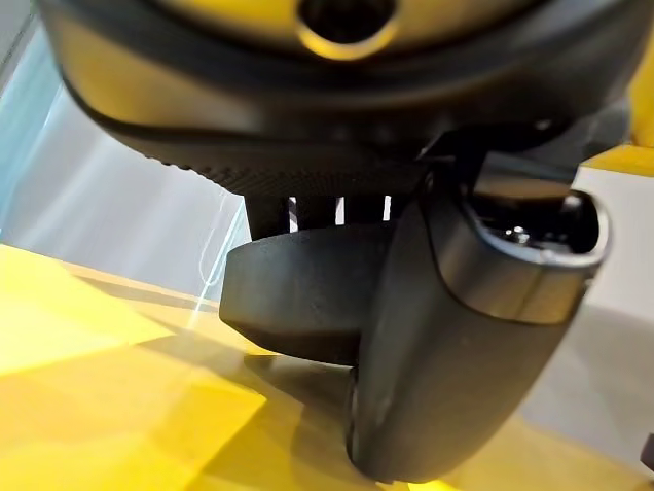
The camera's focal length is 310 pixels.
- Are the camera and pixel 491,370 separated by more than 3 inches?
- no
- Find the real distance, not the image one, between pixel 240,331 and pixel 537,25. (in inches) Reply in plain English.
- 4.4 inches or so.
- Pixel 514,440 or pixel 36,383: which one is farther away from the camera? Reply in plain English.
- The farther one is pixel 514,440.
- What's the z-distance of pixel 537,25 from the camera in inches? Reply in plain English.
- I'd estimate 1.6 inches.
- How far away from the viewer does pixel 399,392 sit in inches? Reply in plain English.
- Its depth is about 2.6 inches.
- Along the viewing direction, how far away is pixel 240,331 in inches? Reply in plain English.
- Close to 4.4 inches.
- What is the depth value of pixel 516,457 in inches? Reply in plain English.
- I'd say 5.1 inches.
